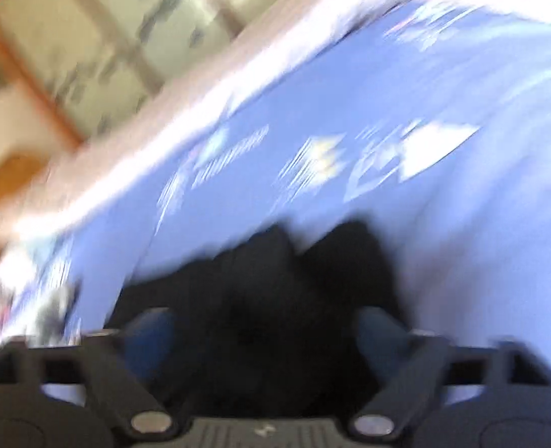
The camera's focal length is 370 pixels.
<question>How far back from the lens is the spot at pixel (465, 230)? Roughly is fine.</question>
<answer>about 25 cm</answer>
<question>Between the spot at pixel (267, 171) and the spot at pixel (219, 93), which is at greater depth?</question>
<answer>the spot at pixel (219, 93)</answer>
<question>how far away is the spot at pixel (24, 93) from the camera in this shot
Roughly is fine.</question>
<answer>about 197 cm</answer>
